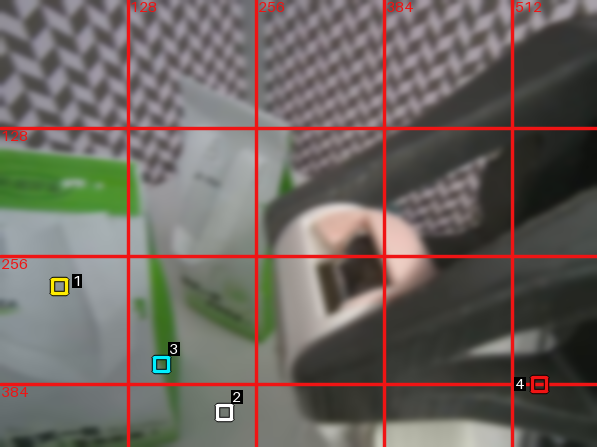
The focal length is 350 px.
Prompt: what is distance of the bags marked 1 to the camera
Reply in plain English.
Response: The distance between the lens and the bags marked 1 is 26.5 cm.

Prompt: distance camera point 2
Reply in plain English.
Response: Point 2 has a depth from the camera of 38.7 cm.

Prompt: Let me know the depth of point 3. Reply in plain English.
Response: The depth of point 3 is 30.7 cm.

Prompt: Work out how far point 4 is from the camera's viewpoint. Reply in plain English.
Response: From the viewpoint of this photo, point 4 is 6.0 cm away.

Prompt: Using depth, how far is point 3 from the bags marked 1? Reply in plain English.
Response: The distance of point 3 from the bags marked 1 is about 9.3 cm.

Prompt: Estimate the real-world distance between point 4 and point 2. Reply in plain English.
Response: distance from point 4 to point 2 is roughly 38.9 cm

